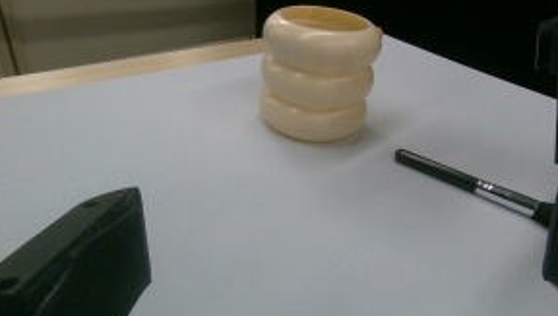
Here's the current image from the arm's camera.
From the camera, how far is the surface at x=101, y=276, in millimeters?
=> 73 millimeters
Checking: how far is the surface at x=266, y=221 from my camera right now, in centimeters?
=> 28.5 centimeters
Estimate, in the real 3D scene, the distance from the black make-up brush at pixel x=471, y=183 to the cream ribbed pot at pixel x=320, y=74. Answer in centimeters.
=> 15.1 centimeters
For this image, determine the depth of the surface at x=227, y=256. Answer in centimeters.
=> 25.5 centimeters
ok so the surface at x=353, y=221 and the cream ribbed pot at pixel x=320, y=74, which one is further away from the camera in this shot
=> the cream ribbed pot at pixel x=320, y=74
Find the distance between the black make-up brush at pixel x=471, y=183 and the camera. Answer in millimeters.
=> 330 millimeters
